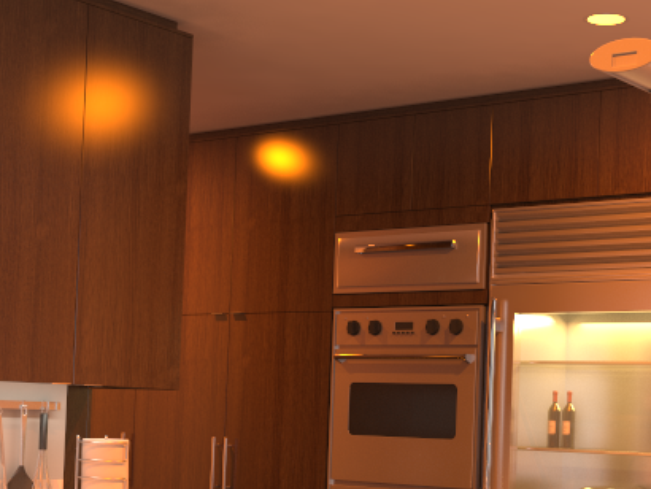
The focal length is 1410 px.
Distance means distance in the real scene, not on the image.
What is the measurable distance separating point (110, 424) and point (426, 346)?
1890mm

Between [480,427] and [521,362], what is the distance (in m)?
0.31

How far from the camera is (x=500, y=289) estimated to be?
17.6ft

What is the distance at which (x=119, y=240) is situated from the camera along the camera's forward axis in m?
4.50

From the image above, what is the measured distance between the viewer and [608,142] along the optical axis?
17.0 ft

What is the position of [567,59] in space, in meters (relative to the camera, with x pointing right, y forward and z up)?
(0.86, 5.01, 0.65)

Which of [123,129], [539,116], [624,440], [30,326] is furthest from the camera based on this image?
[539,116]

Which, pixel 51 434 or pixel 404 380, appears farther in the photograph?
pixel 404 380

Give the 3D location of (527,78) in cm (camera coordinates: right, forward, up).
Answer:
(76, 531, 62)

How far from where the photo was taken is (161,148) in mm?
4659

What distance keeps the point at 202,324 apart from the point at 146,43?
204 centimetres

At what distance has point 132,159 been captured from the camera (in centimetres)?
456

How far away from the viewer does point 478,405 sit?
17.7 feet

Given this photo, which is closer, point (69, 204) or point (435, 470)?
point (69, 204)

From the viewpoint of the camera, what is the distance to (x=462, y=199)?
5565mm

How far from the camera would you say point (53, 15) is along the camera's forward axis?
4358 millimetres

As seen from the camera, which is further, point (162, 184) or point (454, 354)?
point (454, 354)

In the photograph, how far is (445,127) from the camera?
18.6ft

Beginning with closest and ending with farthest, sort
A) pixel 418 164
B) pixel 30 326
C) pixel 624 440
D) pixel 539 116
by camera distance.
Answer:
1. pixel 30 326
2. pixel 624 440
3. pixel 539 116
4. pixel 418 164

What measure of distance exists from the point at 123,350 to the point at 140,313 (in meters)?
0.14

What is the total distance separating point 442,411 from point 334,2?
1781mm

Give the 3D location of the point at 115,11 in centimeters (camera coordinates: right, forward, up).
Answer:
(-65, 455, 72)

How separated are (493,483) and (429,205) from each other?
115cm
